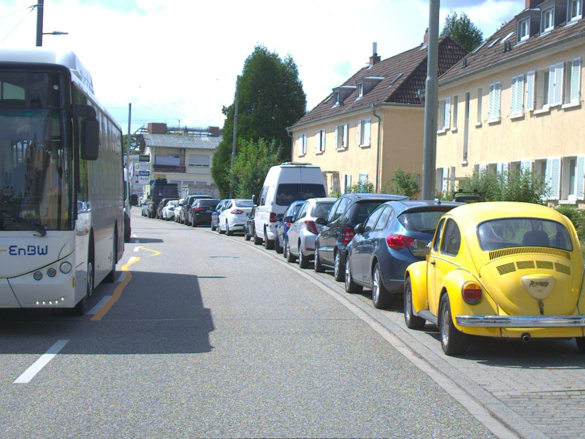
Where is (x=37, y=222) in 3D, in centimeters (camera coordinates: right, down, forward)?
(-281, 4, 1376)

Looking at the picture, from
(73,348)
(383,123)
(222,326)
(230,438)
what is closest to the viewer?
(230,438)

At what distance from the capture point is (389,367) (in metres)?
11.5

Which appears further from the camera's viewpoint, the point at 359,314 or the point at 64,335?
the point at 359,314

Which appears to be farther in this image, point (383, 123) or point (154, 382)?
point (383, 123)

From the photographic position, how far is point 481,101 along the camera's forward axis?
49481mm

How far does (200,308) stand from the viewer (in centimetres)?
1724

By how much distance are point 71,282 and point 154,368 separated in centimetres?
305

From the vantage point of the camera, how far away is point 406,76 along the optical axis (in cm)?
6862

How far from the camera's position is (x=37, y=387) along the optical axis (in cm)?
1015

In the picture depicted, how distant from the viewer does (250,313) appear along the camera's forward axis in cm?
1655

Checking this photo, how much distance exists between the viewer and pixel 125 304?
1760 cm

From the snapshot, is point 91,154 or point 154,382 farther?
point 91,154

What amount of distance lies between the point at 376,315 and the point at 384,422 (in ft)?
25.4

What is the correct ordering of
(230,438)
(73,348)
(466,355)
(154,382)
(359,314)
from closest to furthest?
(230,438) < (154,382) < (466,355) < (73,348) < (359,314)

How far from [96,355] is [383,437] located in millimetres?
4577

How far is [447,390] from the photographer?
10.1m

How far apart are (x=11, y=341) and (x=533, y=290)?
5527mm

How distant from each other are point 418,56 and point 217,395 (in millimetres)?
63854

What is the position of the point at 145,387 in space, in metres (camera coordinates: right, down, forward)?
(-1.19, 1.36, 10.19)

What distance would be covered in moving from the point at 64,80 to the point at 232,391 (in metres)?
5.26

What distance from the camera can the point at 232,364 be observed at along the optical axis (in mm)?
11653

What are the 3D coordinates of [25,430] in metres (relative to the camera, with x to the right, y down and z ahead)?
(-1.78, 1.39, 8.32)
